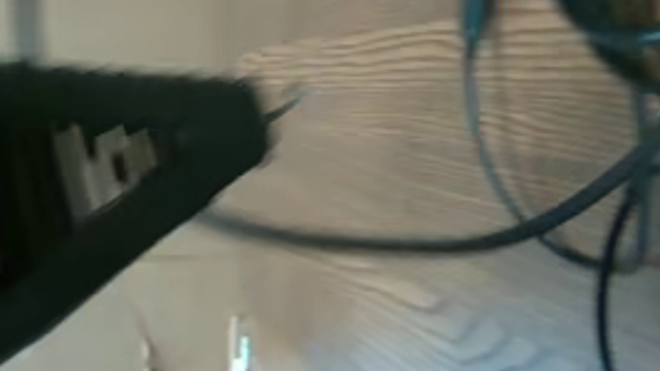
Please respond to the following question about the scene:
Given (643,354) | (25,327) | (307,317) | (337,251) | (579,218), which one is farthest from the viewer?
(307,317)

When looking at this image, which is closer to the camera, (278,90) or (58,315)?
(58,315)

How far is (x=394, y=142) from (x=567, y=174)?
0.178 metres

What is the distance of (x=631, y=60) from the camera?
31.8 centimetres

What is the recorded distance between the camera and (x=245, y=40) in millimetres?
848

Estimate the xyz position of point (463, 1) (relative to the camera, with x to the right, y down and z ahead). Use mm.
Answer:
(73, -101, 432)

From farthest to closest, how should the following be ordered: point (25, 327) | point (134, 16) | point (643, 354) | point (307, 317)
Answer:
1. point (134, 16)
2. point (307, 317)
3. point (643, 354)
4. point (25, 327)

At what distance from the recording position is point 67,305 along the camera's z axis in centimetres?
15.5

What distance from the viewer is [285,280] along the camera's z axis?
2.556 ft

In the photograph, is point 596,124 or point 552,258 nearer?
point 596,124

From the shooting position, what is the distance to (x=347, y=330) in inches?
24.91

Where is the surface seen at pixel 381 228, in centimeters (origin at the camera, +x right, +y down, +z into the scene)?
(3.5, 2.8, 55.7)

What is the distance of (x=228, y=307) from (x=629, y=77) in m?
0.688

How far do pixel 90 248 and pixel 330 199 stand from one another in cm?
49.2

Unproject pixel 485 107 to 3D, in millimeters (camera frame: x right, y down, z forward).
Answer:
(81, -41, 420)

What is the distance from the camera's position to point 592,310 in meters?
0.358

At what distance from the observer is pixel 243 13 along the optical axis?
0.852 m

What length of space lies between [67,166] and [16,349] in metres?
0.035

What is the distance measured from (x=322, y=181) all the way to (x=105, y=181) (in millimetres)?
503

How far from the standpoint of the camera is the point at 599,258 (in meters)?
0.348

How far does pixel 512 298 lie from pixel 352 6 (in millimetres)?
260

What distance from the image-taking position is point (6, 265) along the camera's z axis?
0.506 feet

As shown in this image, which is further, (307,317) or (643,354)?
(307,317)
